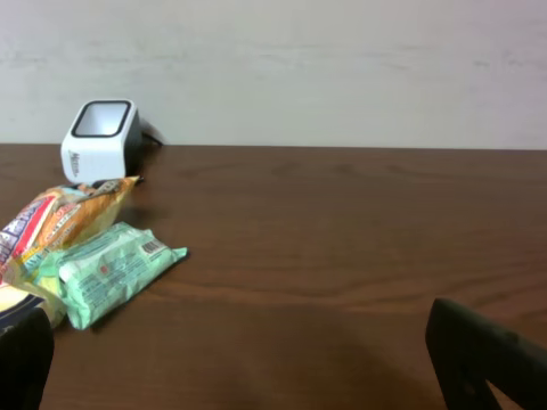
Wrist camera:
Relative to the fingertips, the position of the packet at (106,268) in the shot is higher.
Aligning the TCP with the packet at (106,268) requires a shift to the left.
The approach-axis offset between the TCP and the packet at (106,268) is 189 millimeters.
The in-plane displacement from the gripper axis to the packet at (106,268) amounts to 107 millimeters to the left and 108 millimeters down.
